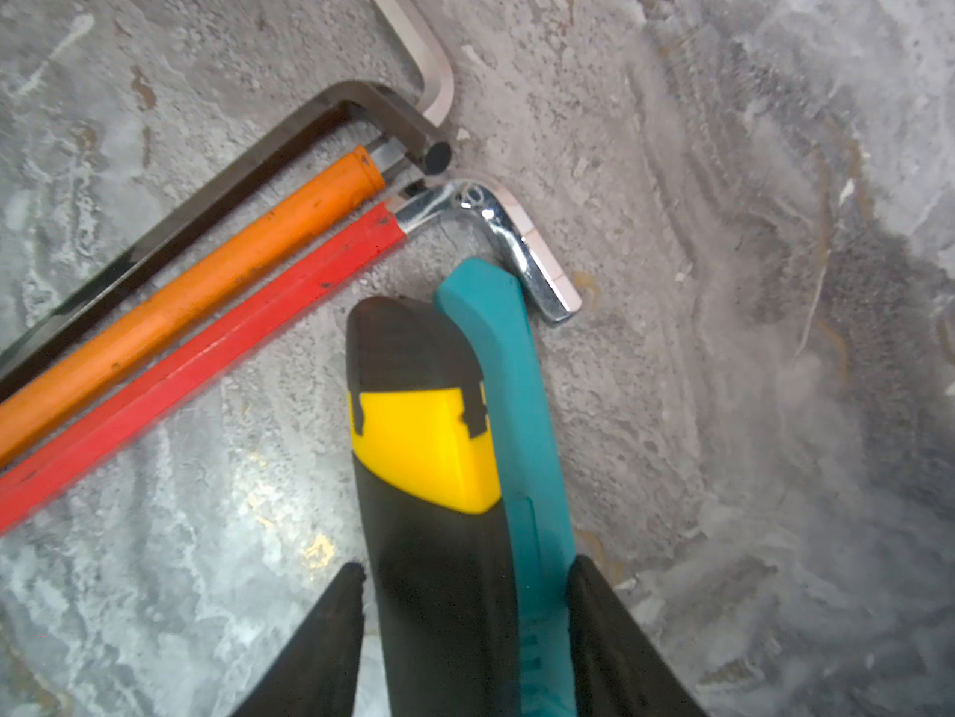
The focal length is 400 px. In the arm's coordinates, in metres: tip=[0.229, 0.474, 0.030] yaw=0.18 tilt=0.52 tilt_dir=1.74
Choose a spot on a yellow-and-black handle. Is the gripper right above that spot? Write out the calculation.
Yellow-and-black handle: pixel (426, 450)
Spot straight below the gripper: (452, 554)
Offset right in the image ≈ -0.005 m
Offset up in the image ≈ 0.032 m
Image right, in the arm's axes = (cos(yaw), sin(yaw)) = (cos(0.18), sin(0.18)) = (0.984, 0.179)
Image up, in the arm's axes = (-sin(yaw), cos(yaw)) = (-0.179, 0.984)
Move = offset right · image right + offset up · image up = -0.005 · (0.984, 0.179) + 0.032 · (-0.179, 0.984) = (-0.011, 0.031) m
Goal = tip + move = (0.229, 0.474) + (-0.011, 0.031) = (0.218, 0.505) m
Distance to move = √((-0.011)² + 0.031²) = 0.033 m
Lined up (within 0.02 m)? 0.033 ≥ 0.02, so no
